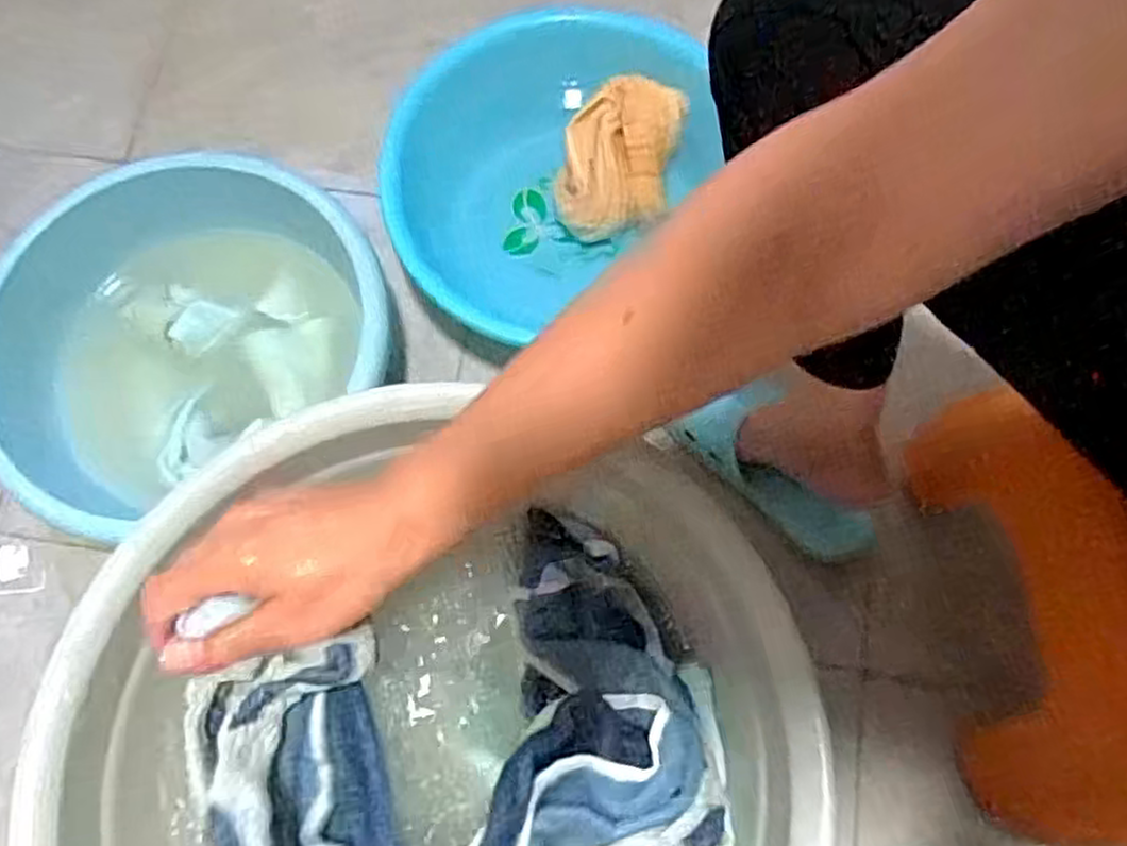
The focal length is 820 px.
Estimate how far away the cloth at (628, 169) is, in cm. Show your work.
Edges: (628, 74), (594, 243)
Physical size ≈ 15.9 cm
Apparent size = √((628 − 594)² + (243 − 74)²) = 172 px
Depth = focal length × physical size / apparent size = 820 × 15.9 / 172 = 75.8 cm
